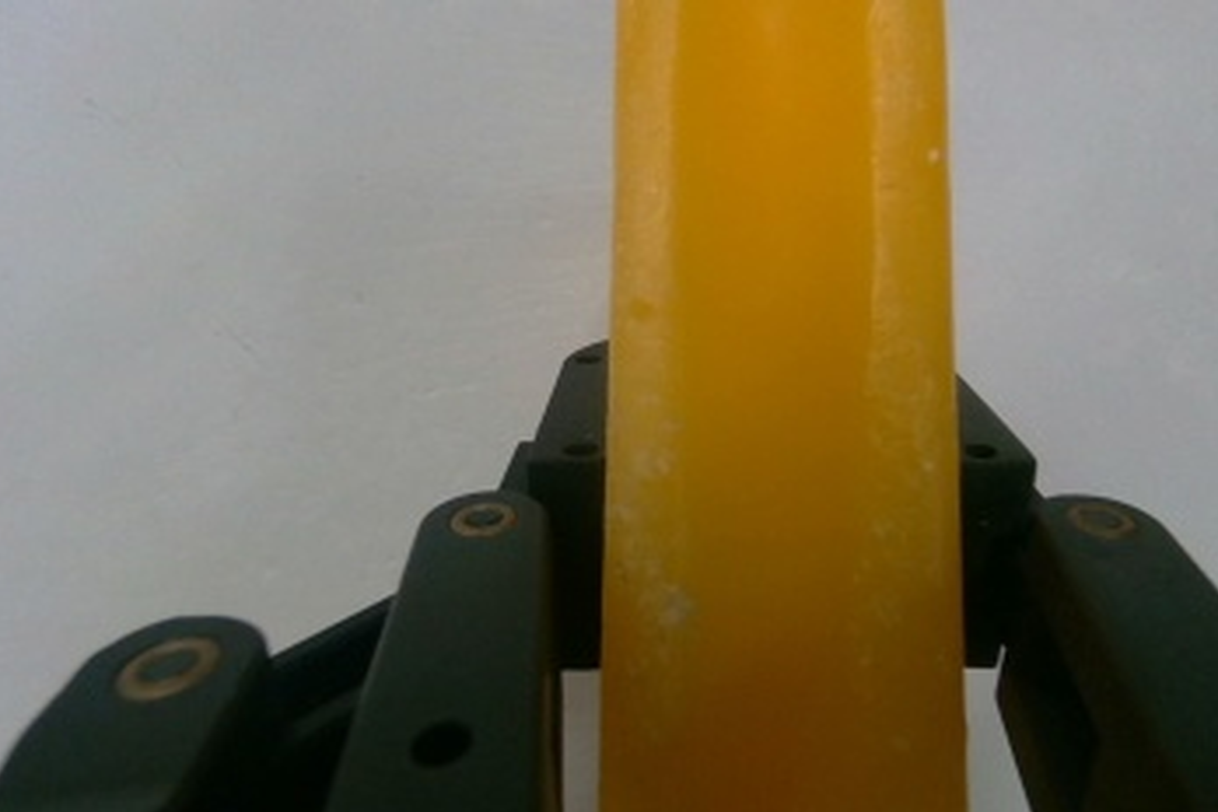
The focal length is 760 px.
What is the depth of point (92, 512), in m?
0.122
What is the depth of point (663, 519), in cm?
7.2
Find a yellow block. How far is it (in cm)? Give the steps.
Position in the image: (785, 617)
Edges: (610, 419), (953, 419)
Size in pixels = 953 - 610 = 343 px
Physical size ≈ 3.4 cm
Depth = focal length × physical size / size in pixels = 760 × 3.4 / 343 = 7.5 cm
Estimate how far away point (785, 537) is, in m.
0.071
